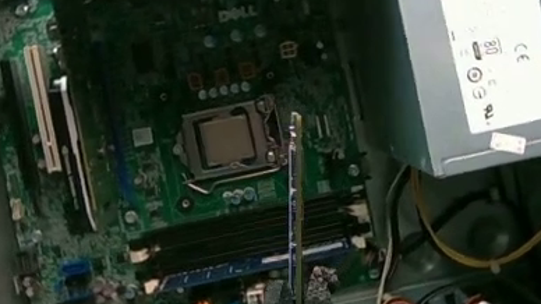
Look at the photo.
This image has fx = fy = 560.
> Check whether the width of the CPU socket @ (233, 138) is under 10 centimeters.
yep
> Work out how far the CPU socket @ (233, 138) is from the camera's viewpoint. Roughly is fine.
approx. 15 inches
